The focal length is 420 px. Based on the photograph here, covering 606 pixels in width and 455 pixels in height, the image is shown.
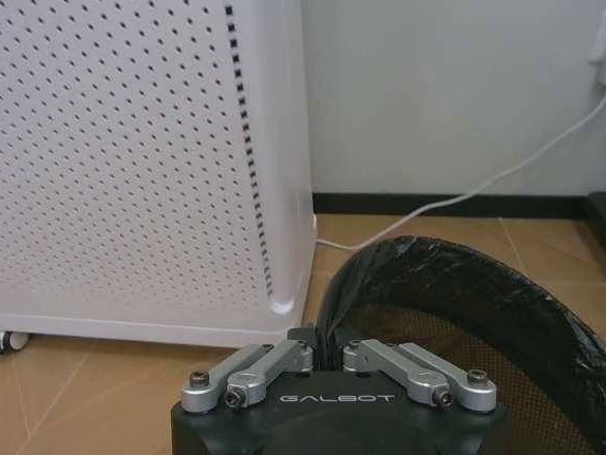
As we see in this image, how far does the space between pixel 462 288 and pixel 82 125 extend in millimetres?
429

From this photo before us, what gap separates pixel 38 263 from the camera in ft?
1.967

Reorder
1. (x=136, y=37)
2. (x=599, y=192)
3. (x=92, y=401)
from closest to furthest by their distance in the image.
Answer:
(x=136, y=37), (x=92, y=401), (x=599, y=192)

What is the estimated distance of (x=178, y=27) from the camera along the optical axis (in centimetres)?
39.2

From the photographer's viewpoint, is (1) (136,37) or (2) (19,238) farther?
(2) (19,238)

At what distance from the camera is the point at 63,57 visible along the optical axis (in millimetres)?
424

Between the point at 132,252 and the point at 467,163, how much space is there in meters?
0.737

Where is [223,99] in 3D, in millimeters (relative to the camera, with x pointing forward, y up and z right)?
(425, 130, -81)

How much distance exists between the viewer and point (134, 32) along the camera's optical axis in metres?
0.400

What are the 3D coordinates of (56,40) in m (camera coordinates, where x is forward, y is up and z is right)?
(0.415, 0.187, -0.246)

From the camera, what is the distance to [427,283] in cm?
30.4

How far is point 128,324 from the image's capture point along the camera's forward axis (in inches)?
25.31

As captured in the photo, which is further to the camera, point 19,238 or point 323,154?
point 323,154

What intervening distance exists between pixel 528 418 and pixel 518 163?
762mm

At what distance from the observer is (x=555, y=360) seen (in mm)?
286

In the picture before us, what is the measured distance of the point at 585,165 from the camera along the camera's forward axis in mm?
903

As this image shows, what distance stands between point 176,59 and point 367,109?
22.54 inches

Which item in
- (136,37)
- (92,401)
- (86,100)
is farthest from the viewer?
(92,401)

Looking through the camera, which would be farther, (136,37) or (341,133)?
(341,133)

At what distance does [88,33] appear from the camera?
0.406 m

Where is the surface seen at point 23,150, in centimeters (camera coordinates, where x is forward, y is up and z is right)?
(49.4, 9.2, -33.5)

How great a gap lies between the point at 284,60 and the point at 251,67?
9.1 centimetres

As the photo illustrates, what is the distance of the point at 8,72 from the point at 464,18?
2.432 ft
